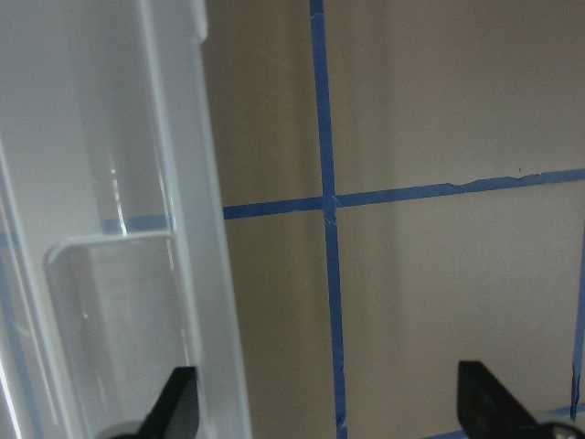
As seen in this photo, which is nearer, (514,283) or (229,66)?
(229,66)

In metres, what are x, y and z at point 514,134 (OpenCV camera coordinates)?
(0.180, -0.069, 0.347)

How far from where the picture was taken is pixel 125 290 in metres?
0.32

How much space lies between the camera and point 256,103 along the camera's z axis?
30.8cm

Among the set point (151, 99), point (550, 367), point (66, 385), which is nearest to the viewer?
point (151, 99)

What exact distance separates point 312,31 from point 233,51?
0.190ft

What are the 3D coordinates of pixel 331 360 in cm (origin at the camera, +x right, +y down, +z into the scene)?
(3.2, 12.1, 36.3)

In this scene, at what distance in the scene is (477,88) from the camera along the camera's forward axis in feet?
1.09

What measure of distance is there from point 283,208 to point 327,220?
0.121 feet

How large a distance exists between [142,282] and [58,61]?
0.16 meters

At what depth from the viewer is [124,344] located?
1.080ft

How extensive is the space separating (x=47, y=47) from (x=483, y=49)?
313 millimetres

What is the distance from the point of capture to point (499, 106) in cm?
34.0

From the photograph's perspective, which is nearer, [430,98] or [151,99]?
[151,99]

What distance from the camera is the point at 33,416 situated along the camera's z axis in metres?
0.33

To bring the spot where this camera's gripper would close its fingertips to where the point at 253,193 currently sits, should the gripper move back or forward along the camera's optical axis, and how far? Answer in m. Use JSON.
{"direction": "forward", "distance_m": 0.162}

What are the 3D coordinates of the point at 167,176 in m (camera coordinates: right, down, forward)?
(-0.092, -0.031, 0.308)

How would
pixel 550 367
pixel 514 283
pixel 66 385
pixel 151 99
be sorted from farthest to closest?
1. pixel 550 367
2. pixel 514 283
3. pixel 66 385
4. pixel 151 99

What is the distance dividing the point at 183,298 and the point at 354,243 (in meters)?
0.14

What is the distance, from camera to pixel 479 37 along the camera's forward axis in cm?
32.5

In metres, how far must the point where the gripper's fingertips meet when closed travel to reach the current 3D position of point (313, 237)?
0.18

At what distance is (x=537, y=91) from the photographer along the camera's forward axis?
0.34 meters

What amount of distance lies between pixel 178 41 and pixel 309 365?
0.27 metres

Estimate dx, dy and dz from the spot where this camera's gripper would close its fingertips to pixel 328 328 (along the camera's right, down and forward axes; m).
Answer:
(0.017, 0.034, 0.196)

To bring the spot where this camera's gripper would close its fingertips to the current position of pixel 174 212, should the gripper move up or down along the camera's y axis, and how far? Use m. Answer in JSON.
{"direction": "up", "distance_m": 0.063}

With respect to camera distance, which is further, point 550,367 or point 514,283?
point 550,367

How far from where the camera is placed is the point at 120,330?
326mm
